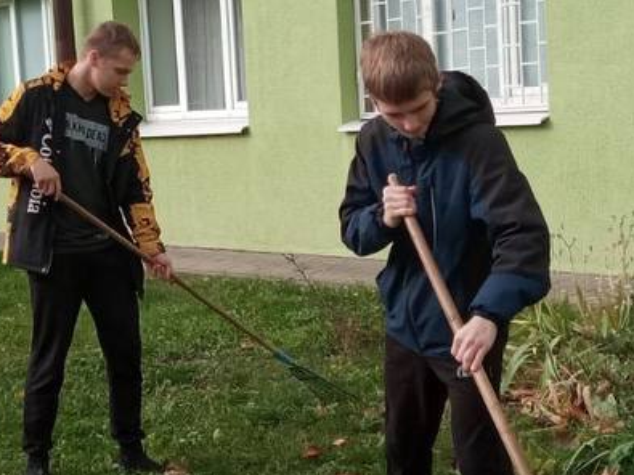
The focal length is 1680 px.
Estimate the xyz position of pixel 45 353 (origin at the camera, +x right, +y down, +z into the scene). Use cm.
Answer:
(-103, 44, 627)

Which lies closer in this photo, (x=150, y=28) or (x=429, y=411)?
(x=429, y=411)

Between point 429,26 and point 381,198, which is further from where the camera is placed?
point 429,26

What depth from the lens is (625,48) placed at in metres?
10.4

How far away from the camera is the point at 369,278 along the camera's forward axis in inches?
445

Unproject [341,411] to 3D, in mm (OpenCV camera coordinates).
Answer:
(102, 753, 7279)

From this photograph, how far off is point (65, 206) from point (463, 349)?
2.52 meters

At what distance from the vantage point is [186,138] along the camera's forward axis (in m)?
14.3

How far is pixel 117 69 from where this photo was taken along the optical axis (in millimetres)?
6062

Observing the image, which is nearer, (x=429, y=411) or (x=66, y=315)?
(x=429, y=411)

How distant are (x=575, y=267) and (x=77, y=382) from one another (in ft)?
12.6

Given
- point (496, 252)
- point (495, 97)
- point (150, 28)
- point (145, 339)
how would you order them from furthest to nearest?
point (150, 28) → point (495, 97) → point (145, 339) → point (496, 252)

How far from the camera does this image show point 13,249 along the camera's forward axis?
616 cm

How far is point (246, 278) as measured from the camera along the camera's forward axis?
38.0ft

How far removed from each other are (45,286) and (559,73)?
540 cm

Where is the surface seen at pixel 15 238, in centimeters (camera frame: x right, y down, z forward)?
(-112, 0, 617)

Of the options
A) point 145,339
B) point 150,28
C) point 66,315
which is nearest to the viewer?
point 66,315

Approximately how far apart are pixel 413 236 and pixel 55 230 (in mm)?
2223

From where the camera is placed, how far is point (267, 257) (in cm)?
1322

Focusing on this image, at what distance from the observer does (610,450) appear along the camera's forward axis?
235 inches

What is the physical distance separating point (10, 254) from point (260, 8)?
727cm

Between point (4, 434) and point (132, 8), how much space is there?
27.0 feet

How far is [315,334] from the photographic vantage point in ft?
29.4
